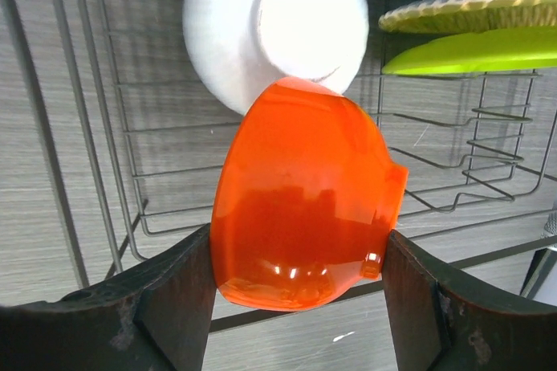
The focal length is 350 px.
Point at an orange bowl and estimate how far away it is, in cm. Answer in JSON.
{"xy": [306, 209], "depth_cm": 12.3}
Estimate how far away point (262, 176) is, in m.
0.122
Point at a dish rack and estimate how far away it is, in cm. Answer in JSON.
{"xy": [55, 171], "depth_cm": 23.9}
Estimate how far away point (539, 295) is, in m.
0.517
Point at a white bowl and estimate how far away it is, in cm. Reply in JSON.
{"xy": [274, 40], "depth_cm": 17.3}
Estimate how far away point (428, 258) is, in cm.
10.5
